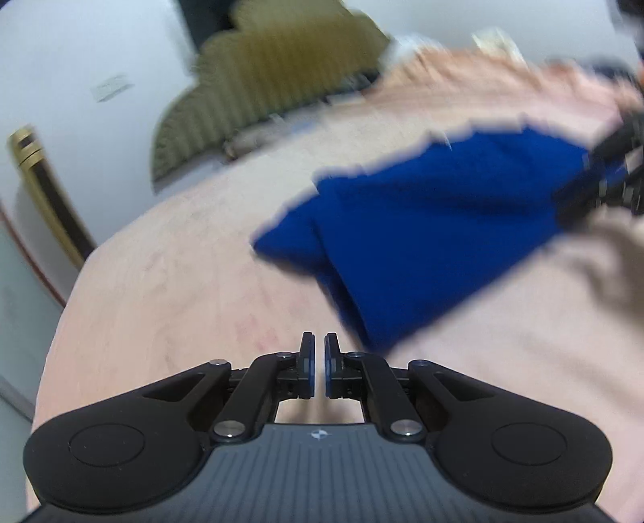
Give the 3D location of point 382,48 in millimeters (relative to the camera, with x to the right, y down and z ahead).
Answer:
(474, -1512, 1673)

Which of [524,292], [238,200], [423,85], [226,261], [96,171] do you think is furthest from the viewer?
[96,171]

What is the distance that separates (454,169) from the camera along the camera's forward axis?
315 millimetres

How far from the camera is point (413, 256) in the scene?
8.89 inches

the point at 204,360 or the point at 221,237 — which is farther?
the point at 221,237

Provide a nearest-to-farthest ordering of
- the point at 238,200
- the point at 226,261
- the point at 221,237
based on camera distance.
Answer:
the point at 226,261 → the point at 221,237 → the point at 238,200

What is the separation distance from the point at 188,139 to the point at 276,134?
0.492 m

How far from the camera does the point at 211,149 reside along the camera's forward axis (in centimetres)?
133.2

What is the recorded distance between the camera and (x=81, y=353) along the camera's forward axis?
281 mm

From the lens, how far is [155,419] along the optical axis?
0.060 metres

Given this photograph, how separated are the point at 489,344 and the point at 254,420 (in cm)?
14.8

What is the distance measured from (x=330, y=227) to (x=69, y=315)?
0.452 metres

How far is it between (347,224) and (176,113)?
126.7 cm

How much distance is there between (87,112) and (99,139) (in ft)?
0.498

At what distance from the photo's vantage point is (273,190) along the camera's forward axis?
45.6cm

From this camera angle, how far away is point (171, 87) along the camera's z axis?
1113 mm

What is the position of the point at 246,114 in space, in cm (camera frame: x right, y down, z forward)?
(-33.4, -75.4, 135.0)

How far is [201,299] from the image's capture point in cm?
28.6

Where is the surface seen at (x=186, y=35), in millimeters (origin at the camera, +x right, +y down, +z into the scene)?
(-629, -1138, 1070)

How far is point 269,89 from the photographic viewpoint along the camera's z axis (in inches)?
53.73

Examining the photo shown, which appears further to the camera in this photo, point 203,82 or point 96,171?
point 203,82

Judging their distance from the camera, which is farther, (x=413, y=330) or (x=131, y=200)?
(x=131, y=200)

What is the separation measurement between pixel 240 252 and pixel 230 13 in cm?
153.8
